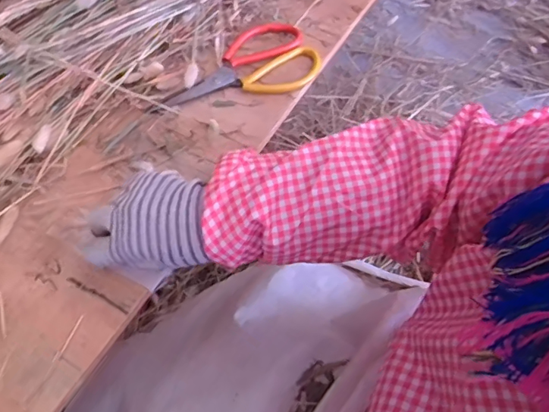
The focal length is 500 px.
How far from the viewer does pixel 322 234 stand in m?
0.396

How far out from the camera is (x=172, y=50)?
1.848 feet

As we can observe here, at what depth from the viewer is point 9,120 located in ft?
1.526

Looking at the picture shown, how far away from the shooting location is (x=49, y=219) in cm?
45.7

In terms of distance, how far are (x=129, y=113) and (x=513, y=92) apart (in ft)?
3.820

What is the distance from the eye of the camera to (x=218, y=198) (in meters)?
0.386

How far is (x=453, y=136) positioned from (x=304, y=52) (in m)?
0.243

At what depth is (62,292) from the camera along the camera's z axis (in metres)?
0.422

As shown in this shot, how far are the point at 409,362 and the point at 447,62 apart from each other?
3.962 feet

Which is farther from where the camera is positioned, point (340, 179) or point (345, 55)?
point (345, 55)

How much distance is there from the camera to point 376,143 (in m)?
0.414

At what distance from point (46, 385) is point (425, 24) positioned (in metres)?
1.435

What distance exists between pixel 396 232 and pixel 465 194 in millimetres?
64

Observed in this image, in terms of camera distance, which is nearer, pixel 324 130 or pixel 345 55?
pixel 324 130

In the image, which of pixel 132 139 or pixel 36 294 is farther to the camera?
pixel 132 139

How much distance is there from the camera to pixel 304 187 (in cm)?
38.7

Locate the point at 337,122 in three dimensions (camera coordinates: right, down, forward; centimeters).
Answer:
(14.1, -18.7, 111.5)

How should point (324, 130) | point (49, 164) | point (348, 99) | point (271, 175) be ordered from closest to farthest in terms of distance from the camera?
point (271, 175)
point (49, 164)
point (324, 130)
point (348, 99)

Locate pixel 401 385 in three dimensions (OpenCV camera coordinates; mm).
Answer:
(87, 123, 343)

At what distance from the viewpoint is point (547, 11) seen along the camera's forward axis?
1536 mm

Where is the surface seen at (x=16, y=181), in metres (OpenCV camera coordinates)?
(-0.238, -0.023, 0.461)

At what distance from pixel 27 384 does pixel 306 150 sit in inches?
11.02

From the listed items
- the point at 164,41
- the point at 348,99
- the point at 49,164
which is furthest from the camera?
the point at 348,99
